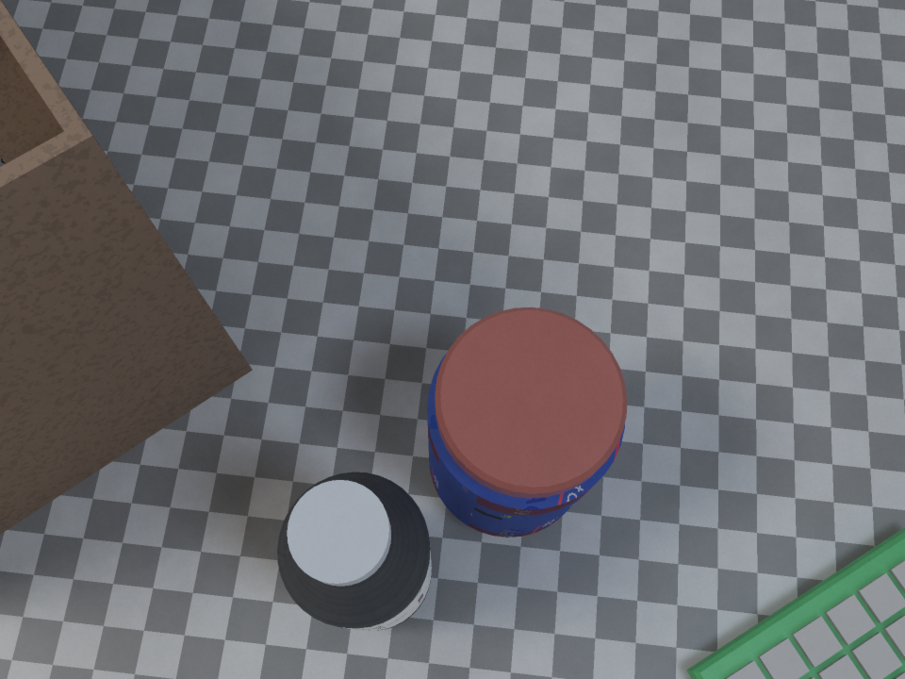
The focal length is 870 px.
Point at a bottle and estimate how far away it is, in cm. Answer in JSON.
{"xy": [353, 550], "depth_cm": 25.3}
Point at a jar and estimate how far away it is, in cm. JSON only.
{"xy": [523, 420], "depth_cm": 31.5}
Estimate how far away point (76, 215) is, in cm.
26.0
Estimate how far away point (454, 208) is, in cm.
47.7
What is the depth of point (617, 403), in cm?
31.7
